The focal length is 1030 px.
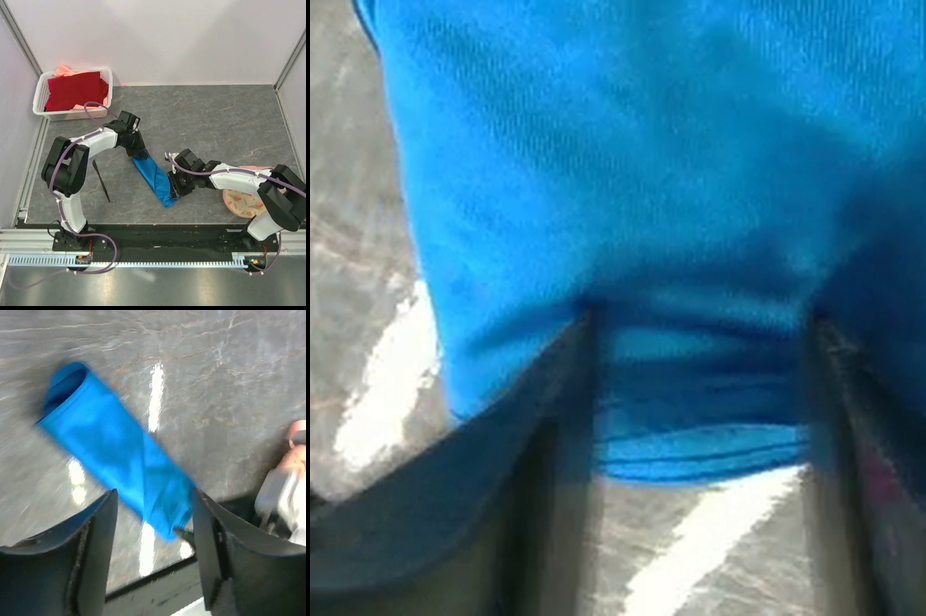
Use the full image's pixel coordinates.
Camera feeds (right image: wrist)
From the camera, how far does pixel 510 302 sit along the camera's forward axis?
151 mm

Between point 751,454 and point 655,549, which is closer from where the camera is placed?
point 751,454

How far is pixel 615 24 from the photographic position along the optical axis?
0.430ft

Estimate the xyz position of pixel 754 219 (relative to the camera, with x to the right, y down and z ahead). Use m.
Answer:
(0.018, -0.012, 0.134)

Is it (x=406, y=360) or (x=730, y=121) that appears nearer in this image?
(x=730, y=121)

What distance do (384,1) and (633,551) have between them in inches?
4.40

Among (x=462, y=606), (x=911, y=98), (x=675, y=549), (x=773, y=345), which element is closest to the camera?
(x=462, y=606)

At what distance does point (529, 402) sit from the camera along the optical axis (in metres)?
0.113

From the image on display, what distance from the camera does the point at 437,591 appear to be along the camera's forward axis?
0.220ft

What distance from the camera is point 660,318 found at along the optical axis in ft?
0.475

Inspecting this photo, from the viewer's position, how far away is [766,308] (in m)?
0.139

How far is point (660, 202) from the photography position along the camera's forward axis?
5.41 inches

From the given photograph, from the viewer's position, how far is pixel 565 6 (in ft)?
0.434

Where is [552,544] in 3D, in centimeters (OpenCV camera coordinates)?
(-0.6, 2.4, 10.9)

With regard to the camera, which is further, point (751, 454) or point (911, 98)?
point (751, 454)

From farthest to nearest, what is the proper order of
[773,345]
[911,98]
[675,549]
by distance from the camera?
[675,549], [773,345], [911,98]

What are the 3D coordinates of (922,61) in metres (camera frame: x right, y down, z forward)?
(0.037, -0.030, 0.118)

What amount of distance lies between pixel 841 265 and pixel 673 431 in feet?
0.121

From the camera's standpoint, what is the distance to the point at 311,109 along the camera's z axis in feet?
0.597

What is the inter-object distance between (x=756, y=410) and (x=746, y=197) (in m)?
0.032

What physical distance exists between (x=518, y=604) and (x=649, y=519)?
104 millimetres

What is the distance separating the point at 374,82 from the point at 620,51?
0.190 ft
